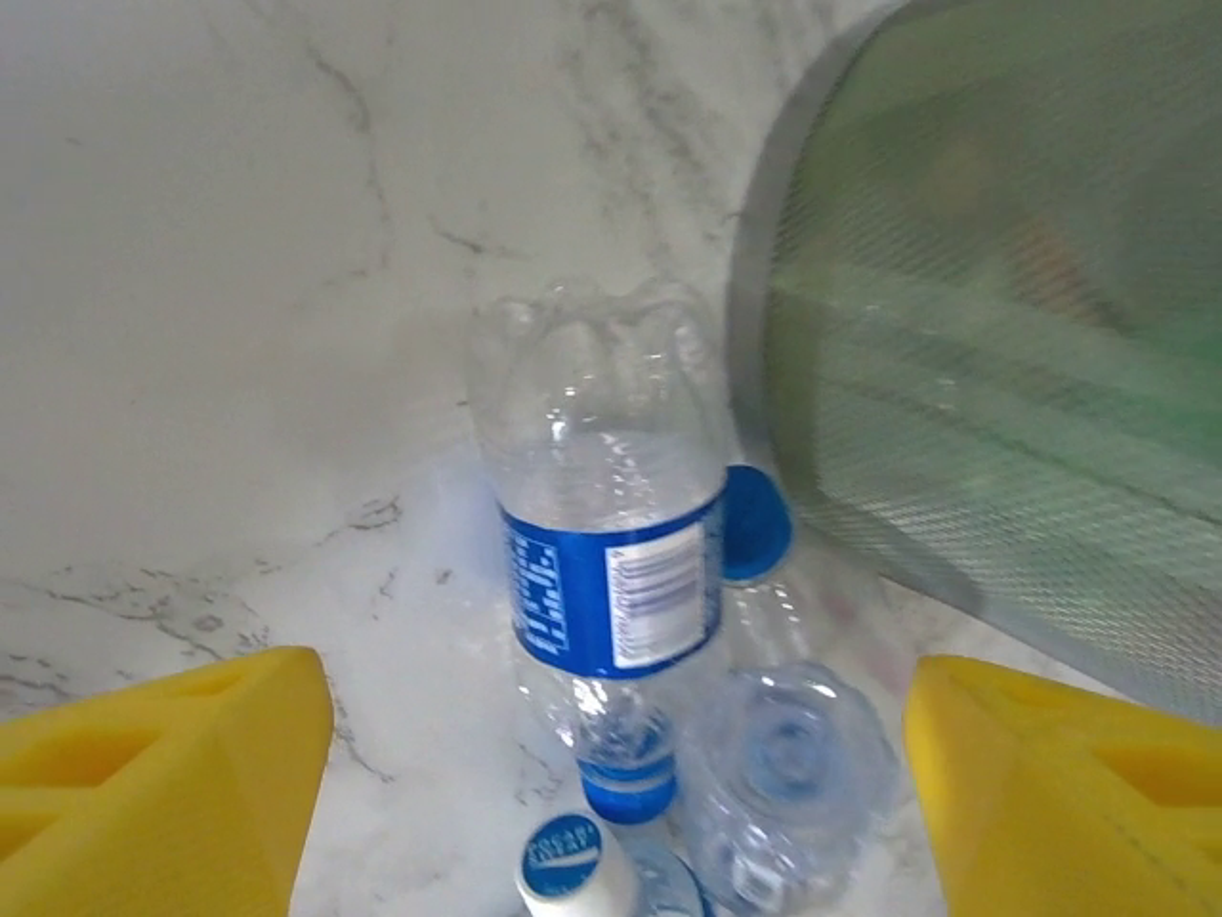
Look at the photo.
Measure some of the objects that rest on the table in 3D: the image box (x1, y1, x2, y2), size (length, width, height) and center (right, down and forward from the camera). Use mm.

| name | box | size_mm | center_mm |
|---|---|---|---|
| clear plastic bottle | [468, 283, 729, 823] | [151, 92, 58] | [0, 25, 197] |

